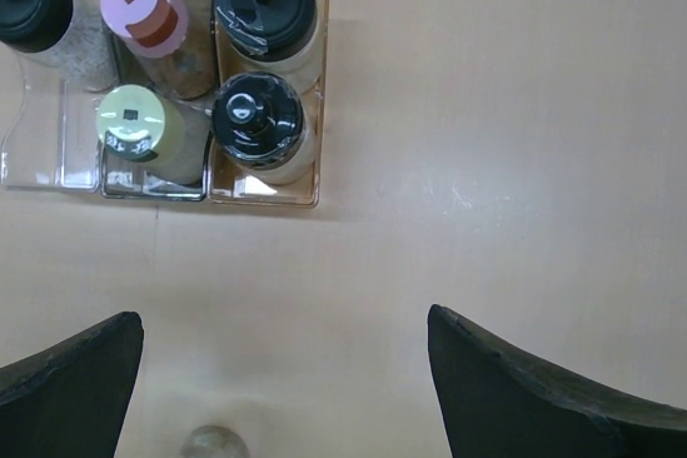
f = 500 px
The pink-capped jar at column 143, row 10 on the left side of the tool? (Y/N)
Y
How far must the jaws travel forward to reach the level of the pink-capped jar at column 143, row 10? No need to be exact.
Around 23 centimeters forward.
